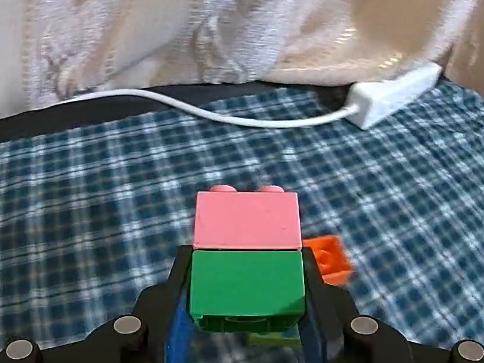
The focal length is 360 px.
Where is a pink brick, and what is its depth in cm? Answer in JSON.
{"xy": [245, 220], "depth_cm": 10.6}
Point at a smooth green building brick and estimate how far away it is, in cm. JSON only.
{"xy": [247, 284], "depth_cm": 9.5}
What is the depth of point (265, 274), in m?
0.096
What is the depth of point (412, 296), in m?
0.236
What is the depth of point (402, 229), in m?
0.283
